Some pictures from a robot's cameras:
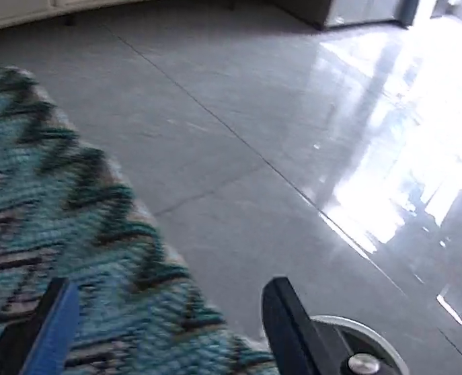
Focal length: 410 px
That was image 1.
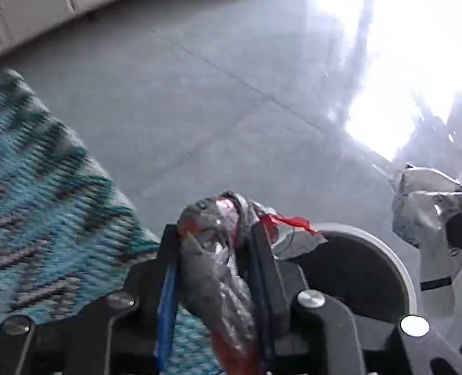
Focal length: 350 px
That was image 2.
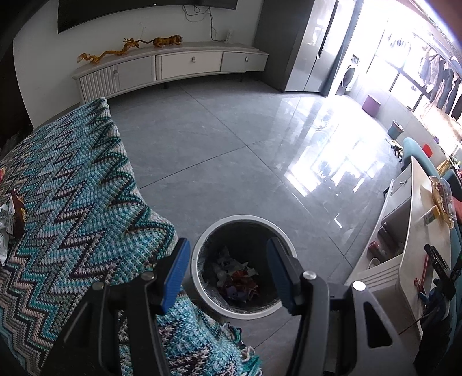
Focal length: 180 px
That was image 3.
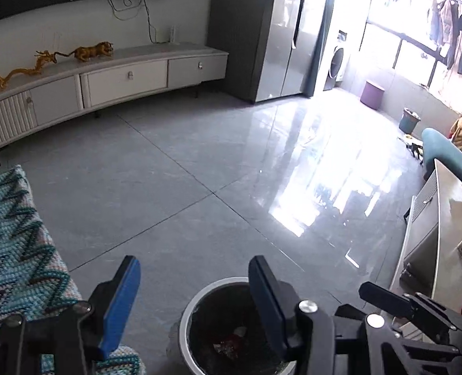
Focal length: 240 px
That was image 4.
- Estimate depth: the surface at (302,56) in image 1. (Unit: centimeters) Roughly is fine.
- 169 centimeters
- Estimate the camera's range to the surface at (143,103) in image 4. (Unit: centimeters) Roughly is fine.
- 164 centimeters
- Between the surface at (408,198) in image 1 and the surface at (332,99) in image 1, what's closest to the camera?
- the surface at (408,198) in image 1
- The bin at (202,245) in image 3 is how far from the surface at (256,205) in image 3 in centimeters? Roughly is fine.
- 44 centimeters
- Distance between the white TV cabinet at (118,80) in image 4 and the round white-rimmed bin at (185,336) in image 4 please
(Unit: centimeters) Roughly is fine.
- 142 centimeters
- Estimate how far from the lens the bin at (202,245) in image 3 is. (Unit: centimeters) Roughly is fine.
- 38 centimeters
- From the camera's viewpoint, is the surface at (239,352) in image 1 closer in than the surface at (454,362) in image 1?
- yes
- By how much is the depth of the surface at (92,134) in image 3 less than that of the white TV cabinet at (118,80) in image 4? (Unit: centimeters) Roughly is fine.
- 104 centimeters
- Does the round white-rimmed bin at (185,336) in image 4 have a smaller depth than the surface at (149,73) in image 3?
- yes
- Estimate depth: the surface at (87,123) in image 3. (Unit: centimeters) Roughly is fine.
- 25 centimeters
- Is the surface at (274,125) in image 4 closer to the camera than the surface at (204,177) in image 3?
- no
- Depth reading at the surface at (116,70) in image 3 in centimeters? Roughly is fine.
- 83 centimeters
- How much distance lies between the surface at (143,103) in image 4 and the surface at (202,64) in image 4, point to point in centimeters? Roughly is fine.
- 53 centimeters
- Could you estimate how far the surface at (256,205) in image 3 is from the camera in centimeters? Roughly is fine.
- 78 centimeters
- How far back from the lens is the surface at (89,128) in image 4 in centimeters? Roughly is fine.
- 129 centimeters
